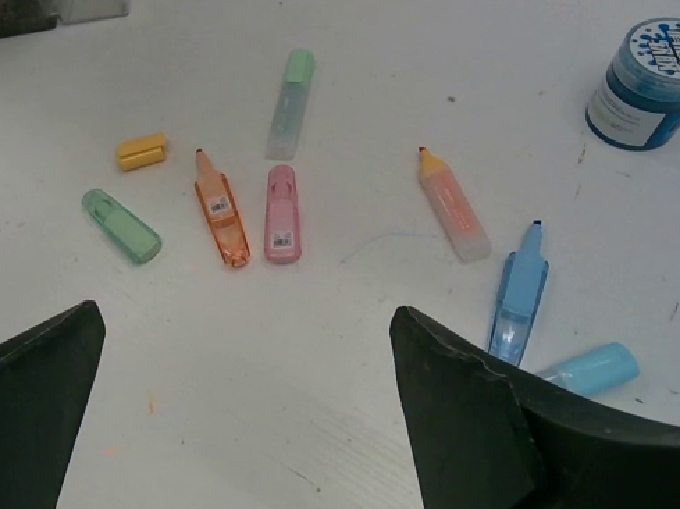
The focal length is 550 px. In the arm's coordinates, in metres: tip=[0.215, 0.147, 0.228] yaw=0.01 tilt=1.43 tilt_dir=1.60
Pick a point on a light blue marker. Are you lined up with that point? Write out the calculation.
Light blue marker: at (526, 269)
Where the gripper would land if lowered vertically: (305, 464)
Offset right in the image: about 0.153 m
Offset up in the image: about 0.117 m
Image right, in the arm's axes = (cos(yaw), sin(yaw)) = (cos(0.01), sin(0.01)) = (1.000, 0.010)
Image up, in the arm's axes = (-sin(yaw), cos(yaw)) = (-0.010, 1.000)
Move = offset right * image right + offset up * image up = 0.153 * (1.000, 0.010) + 0.117 * (-0.010, 1.000) = (0.152, 0.119) m
New position = tip + move = (0.215, 0.147) + (0.152, 0.119) = (0.367, 0.266) m
Distance to move = sqrt(0.152^2 + 0.119^2) = 0.193 m
Lined up (within 0.02 m)? 0.193 >= 0.02, so no
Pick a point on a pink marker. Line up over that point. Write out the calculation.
Pink marker: at (282, 203)
Where the gripper would land if lowered vertically: (305, 464)
Offset right in the image: about -0.010 m
Offset up in the image: about 0.185 m
Image right, in the arm's axes = (cos(yaw), sin(yaw)) = (cos(0.01), sin(0.01)) = (1.000, 0.010)
Image up, in the arm's axes = (-sin(yaw), cos(yaw)) = (-0.010, 1.000)
Move = offset right * image right + offset up * image up = -0.010 * (1.000, 0.010) + 0.185 * (-0.010, 1.000) = (-0.012, 0.185) m
New position = tip + move = (0.215, 0.147) + (-0.012, 0.185) = (0.203, 0.332) m
Distance to move = sqrt((-0.012)^2 + 0.185^2) = 0.185 m
Lined up before moving (within 0.02 m)? 0.185 >= 0.02, so no
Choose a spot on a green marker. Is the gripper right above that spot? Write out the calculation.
Green marker: at (139, 242)
Where the gripper would land if lowered vertically: (305, 464)
Offset right in the image: about -0.118 m
Offset up in the image: about 0.158 m
Image right, in the arm's axes = (cos(yaw), sin(yaw)) = (cos(0.01), sin(0.01)) = (1.000, 0.010)
Image up, in the arm's axes = (-sin(yaw), cos(yaw)) = (-0.010, 1.000)
Move = offset right * image right + offset up * image up = -0.118 * (1.000, 0.010) + 0.158 * (-0.010, 1.000) = (-0.120, 0.157) m
New position = tip + move = (0.215, 0.147) + (-0.120, 0.157) = (0.095, 0.304) m
Distance to move = sqrt((-0.120)^2 + 0.157^2) = 0.198 m
Lined up (within 0.02 m)? 0.198 >= 0.02, so no
